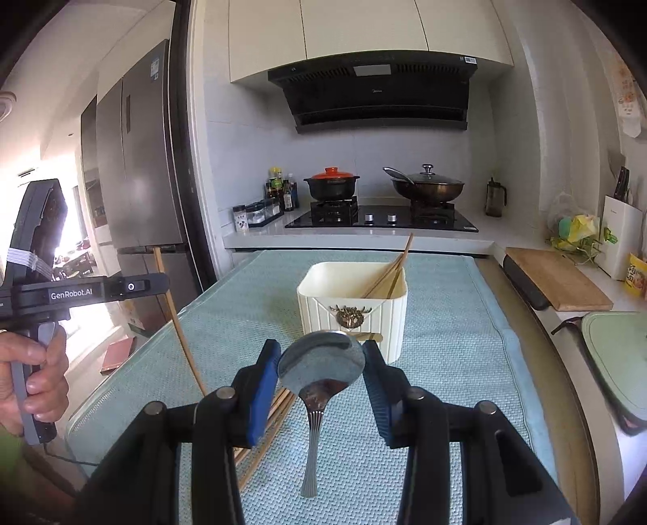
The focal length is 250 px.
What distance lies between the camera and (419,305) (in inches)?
19.97

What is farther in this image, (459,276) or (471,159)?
(471,159)

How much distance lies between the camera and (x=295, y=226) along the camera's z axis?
95.5 centimetres

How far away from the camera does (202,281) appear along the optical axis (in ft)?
3.353

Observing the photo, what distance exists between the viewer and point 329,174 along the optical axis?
1.003 metres

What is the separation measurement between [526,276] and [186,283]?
128.8 centimetres

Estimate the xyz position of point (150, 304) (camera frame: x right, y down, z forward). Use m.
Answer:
(-1.075, 0.158, 1.312)

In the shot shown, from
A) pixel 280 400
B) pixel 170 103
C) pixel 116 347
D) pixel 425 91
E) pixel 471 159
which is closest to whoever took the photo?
pixel 280 400

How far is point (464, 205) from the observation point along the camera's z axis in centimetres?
112.0

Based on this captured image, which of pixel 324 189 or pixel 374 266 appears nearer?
pixel 374 266

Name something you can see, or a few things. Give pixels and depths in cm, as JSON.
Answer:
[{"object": "metal spoon", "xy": [322, 364], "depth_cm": 10.0}, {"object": "fridge", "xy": [138, 162], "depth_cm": 86.6}]

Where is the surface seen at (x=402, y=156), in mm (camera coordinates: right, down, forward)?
(429, -637, 1119)

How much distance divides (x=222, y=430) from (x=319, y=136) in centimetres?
139.8

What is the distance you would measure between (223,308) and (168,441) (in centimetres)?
55.5

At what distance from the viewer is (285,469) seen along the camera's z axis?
8.88 inches

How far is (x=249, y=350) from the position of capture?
0.435 meters

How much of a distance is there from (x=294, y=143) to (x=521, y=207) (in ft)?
3.901

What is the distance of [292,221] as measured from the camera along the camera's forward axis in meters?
1.036
